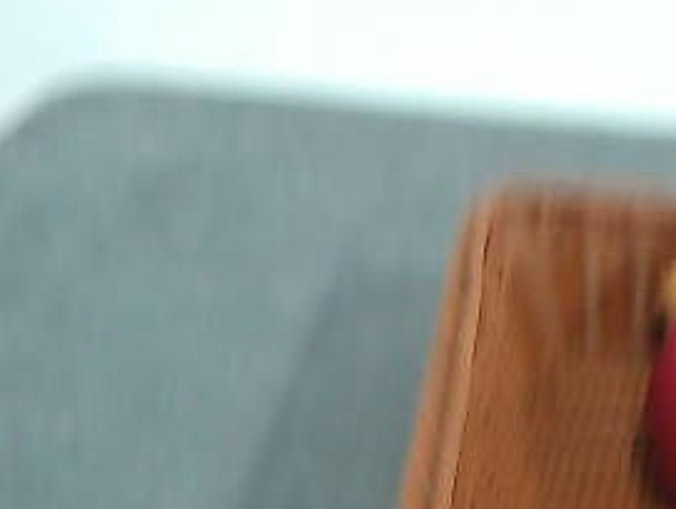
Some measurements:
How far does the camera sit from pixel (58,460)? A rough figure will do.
roughly 39 cm
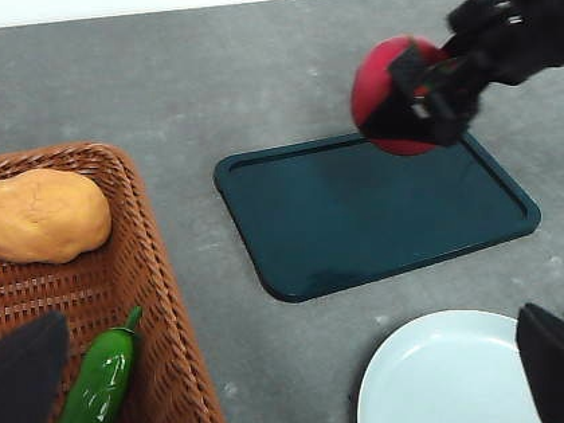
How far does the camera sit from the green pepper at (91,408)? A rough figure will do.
roughly 35 cm
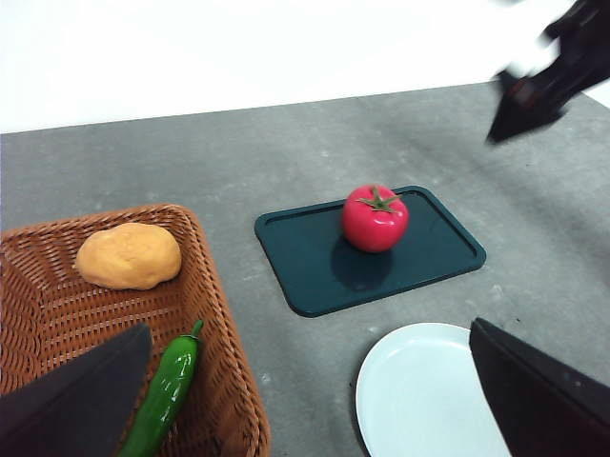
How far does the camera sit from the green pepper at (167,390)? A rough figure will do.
roughly 34 cm
